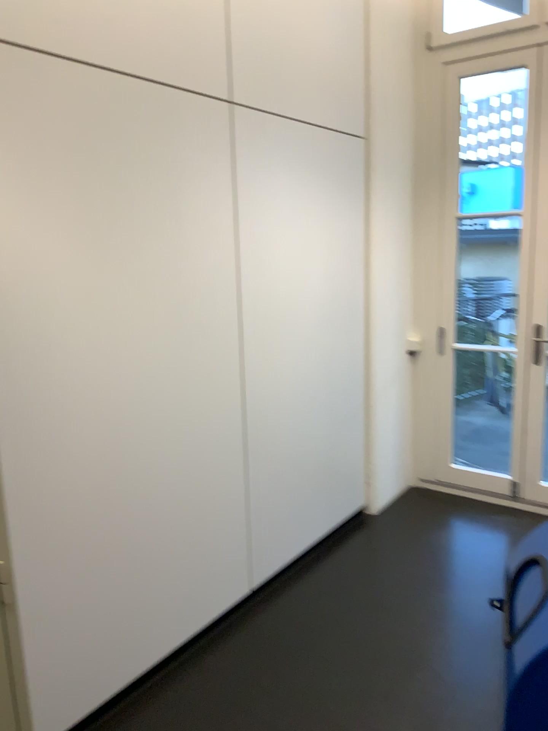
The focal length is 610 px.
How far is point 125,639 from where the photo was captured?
217cm

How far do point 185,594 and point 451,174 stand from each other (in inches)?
107

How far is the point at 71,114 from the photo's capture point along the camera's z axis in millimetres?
1799

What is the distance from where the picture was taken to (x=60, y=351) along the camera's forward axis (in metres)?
1.83

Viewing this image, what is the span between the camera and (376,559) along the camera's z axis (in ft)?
10.1

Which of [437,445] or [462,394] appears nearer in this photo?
[437,445]

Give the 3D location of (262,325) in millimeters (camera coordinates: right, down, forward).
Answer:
(-45, -142, 2693)

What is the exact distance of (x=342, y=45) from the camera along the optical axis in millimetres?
3037

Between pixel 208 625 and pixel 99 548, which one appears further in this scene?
pixel 208 625

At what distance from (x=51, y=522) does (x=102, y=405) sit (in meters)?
0.39

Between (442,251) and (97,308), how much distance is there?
2400 mm

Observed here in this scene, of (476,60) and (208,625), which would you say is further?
(476,60)

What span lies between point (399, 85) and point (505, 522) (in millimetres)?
2593

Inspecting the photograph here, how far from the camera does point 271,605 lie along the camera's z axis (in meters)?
2.71

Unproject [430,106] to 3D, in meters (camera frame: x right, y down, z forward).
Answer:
(0.92, -1.46, 3.52)

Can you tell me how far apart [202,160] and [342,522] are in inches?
81.1

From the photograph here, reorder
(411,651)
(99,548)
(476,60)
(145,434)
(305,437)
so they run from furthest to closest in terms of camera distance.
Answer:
(476,60) > (305,437) > (411,651) > (145,434) > (99,548)

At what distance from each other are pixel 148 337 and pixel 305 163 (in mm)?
1263

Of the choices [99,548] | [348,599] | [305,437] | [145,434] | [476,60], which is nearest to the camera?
[99,548]

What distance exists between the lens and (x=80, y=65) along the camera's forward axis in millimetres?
1817

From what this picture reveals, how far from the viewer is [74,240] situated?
184 cm

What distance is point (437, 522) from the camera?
3.47 m

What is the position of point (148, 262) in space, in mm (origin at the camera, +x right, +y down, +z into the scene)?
(-432, -329, 2107)
